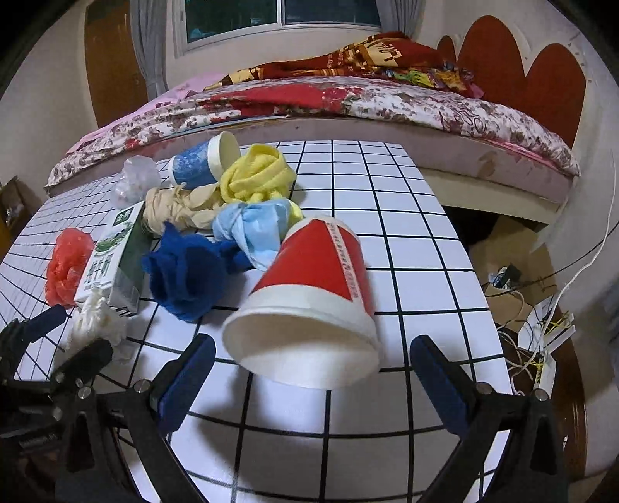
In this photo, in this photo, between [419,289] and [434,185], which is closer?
[419,289]

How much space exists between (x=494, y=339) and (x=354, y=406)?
107mm

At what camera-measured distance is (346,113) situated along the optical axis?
1.243 ft

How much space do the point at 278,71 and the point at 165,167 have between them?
1011 millimetres

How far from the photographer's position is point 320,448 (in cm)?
9.6

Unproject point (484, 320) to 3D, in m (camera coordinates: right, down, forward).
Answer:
(0.124, 0.039, 0.135)

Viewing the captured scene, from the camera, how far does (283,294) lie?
0.085 meters

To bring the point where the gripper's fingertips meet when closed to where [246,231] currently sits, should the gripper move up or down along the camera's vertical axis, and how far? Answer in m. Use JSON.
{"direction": "up", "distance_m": 0.061}

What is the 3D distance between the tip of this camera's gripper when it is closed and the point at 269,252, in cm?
6.2

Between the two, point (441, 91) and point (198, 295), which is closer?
point (198, 295)

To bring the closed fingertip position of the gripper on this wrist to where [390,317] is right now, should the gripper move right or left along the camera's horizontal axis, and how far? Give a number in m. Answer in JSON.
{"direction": "right", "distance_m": 0.051}

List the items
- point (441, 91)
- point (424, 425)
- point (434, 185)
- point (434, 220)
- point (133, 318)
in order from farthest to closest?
point (441, 91) → point (434, 185) → point (434, 220) → point (133, 318) → point (424, 425)

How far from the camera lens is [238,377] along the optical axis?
12.5 cm

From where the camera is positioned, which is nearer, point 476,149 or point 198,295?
point 198,295

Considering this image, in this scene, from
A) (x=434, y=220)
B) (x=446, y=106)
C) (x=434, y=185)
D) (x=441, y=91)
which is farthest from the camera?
(x=441, y=91)

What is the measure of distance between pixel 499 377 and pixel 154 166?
1.469 feet

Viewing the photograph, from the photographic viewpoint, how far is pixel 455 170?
1.453 ft

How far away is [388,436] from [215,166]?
290 mm

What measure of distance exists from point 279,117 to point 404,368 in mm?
463

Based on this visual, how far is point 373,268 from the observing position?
17.5 cm

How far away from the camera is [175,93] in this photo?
101.2 cm

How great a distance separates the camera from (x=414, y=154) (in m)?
0.430

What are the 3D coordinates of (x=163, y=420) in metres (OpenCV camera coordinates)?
(-0.048, 0.050, 0.055)

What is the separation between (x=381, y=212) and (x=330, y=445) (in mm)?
200

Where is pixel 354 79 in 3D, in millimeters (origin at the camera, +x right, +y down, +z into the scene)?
(163, -705, 678)

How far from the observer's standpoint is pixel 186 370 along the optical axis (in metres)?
0.076

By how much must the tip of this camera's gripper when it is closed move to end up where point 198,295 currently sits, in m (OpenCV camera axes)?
(-0.068, -0.019, 0.002)
